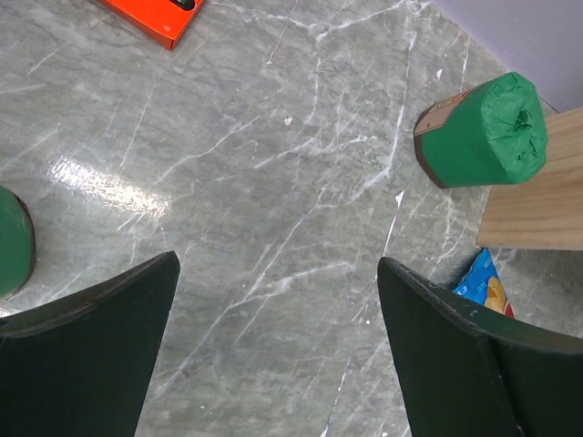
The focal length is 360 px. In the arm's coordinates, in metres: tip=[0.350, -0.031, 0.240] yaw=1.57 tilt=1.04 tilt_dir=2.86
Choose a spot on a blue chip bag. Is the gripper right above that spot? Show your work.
Blue chip bag: at (480, 286)
Where the gripper would land: (188, 258)
Error right in the image ≈ 0.361 m
Error up in the image ≈ -0.034 m
Image right, in the arm's axes = (cos(yaw), sin(yaw)) = (cos(1.57), sin(1.57)) = (0.001, 1.000)
Image up, in the arm's axes = (-sin(yaw), cos(yaw)) = (-1.000, 0.001)
Move = error right × image right + error up × image up = 0.361 × (0.001, 1.000) + (-0.034) × (-1.000, 0.001) = (0.034, 0.361) m
Goal = tip + move = (0.350, -0.031) + (0.034, 0.361) = (0.384, 0.330) m
Length of the move = √(0.034² + 0.361²) = 0.363 m
Lined up (within 0.02 m)? 0.363 ≥ 0.02, so no
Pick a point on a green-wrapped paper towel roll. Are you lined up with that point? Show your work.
Green-wrapped paper towel roll: at (483, 137)
Where the gripper would land: (188, 258)
Error right in the image ≈ 0.284 m
Error up in the image ≈ 0.132 m
Image right, in the arm's axes = (cos(yaw), sin(yaw)) = (cos(1.57), sin(1.57)) = (0.001, 1.000)
Image up, in the arm's axes = (-sin(yaw), cos(yaw)) = (-1.000, 0.001)
Move = error right × image right + error up × image up = 0.284 × (0.001, 1.000) + 0.132 × (-1.000, 0.001) = (-0.132, 0.284) m
Goal = tip + move = (0.350, -0.031) + (-0.132, 0.284) = (0.218, 0.253) m
Length of the move = √((-0.132)² + 0.284²) = 0.313 m
Lined up (within 0.02 m)? 0.313 ≥ 0.02, so no
